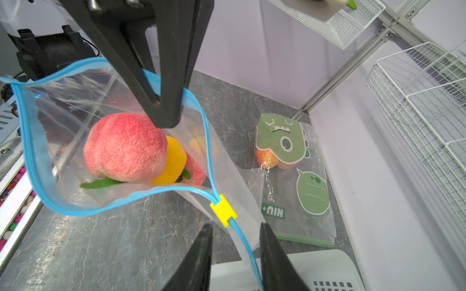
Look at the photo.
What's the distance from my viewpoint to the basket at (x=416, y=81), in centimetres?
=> 43.5cm
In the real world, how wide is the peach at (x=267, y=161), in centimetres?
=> 5.6cm
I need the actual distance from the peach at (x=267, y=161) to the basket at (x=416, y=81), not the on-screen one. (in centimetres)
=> 44.4cm
